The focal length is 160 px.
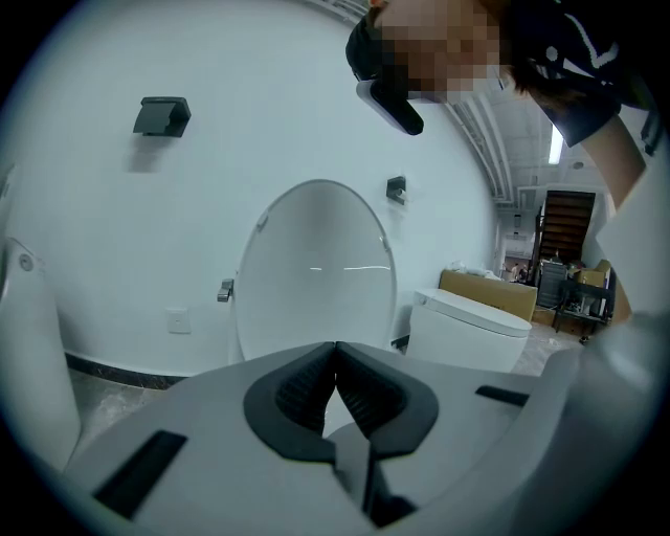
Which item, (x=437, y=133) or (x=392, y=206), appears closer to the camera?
(x=392, y=206)

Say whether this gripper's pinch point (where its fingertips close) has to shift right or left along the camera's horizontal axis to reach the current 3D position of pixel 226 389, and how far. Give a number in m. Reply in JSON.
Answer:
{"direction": "left", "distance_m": 0.053}

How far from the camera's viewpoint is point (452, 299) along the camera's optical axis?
828 mm

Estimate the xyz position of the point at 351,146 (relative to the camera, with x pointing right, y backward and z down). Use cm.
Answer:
(7.7, -66.1, -58.3)

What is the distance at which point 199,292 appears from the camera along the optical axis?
1.456 ft

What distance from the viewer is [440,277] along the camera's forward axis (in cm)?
124.6

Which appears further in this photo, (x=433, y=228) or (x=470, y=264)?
(x=470, y=264)

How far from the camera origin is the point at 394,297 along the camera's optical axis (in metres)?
0.379

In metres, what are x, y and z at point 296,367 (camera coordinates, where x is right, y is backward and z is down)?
(-0.020, -0.072, 0.053)

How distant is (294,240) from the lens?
11.60 inches

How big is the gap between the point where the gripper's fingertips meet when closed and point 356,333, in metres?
0.255

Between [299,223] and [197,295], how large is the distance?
47.0 centimetres

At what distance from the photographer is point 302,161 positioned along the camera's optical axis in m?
0.565

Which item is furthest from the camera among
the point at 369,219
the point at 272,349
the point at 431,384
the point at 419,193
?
the point at 419,193

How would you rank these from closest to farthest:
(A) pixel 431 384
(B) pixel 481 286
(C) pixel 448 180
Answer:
(A) pixel 431 384 → (B) pixel 481 286 → (C) pixel 448 180

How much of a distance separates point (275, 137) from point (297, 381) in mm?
737

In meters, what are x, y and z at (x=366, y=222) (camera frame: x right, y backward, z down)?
(0.077, -0.373, -0.105)

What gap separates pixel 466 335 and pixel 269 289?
0.901m

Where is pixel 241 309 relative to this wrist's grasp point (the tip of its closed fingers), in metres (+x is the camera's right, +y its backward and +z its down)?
(-0.164, -0.125, 0.019)

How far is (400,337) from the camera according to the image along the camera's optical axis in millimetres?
1065

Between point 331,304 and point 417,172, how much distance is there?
1090 mm

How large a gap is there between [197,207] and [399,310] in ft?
3.866

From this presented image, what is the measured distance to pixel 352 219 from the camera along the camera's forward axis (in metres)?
0.356

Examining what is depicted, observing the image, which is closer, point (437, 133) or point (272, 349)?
point (272, 349)

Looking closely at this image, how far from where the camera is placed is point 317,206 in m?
0.320

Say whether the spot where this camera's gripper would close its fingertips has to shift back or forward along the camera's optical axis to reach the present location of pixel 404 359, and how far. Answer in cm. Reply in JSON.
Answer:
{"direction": "back", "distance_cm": 3.4}

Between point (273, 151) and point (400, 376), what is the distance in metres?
0.711
